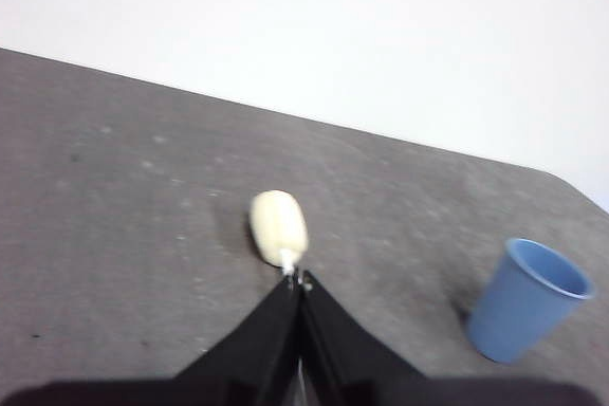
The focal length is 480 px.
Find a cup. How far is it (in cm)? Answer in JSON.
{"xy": [529, 298], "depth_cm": 44.5}
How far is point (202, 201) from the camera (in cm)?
53.6
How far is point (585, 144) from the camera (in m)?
1.119
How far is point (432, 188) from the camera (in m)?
0.820
